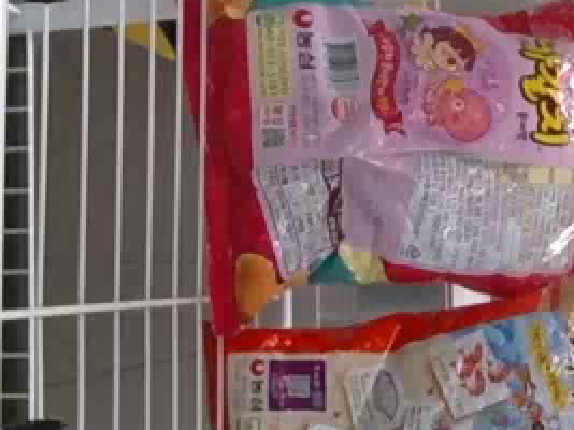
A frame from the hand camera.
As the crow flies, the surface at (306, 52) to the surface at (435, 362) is 16.3 cm.
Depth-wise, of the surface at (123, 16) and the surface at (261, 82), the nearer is the surface at (261, 82).
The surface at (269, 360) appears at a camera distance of 42.6 cm.
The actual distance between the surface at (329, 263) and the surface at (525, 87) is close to 13.1 cm.
